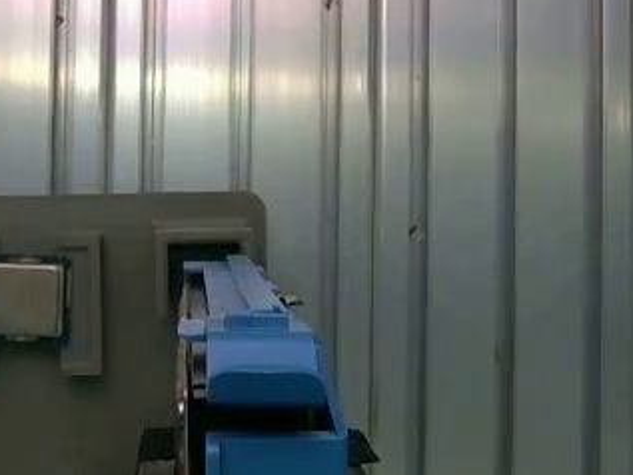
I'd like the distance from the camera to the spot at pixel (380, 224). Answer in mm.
Maybe 363mm.
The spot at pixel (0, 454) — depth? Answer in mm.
333mm.
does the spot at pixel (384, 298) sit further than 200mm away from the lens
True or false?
True
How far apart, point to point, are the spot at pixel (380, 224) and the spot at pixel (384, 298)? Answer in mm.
Roughly 33mm.
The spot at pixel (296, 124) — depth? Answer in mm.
About 353mm.
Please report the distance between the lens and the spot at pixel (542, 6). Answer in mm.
The depth is 369mm.
